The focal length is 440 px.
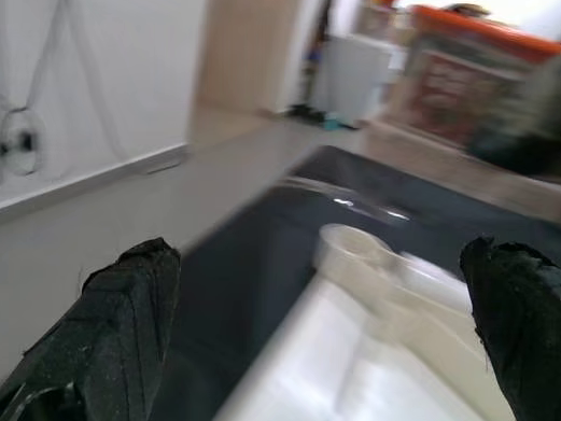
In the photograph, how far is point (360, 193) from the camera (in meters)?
0.559

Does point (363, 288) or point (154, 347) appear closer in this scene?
point (154, 347)

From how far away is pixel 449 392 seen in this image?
0.277 m

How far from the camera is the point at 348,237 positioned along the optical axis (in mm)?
400

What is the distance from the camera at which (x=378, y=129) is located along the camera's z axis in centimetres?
100.5

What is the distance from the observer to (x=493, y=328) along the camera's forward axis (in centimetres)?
8.8

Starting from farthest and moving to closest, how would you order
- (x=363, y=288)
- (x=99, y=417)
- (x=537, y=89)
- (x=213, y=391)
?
(x=537, y=89) → (x=363, y=288) → (x=213, y=391) → (x=99, y=417)

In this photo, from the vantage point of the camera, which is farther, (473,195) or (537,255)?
(473,195)

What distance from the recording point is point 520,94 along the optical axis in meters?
0.882

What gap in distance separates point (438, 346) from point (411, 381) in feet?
0.128

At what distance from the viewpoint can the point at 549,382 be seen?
0.229 feet

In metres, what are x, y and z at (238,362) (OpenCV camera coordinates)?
(-0.025, 0.091, 0.258)

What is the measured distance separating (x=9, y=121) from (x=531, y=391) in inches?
60.69

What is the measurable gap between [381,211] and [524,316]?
0.452 m

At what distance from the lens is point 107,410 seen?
0.065m

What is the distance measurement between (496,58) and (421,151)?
0.794ft

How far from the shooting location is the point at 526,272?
80 millimetres

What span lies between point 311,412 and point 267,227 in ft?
0.666

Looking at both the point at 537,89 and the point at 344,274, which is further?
the point at 537,89

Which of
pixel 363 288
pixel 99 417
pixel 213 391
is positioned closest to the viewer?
pixel 99 417

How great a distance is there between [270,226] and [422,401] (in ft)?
0.673

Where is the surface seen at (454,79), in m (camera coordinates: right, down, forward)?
(0.381, -0.287, 0.938)

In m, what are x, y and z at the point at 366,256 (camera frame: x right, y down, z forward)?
(0.075, 0.041, 0.378)
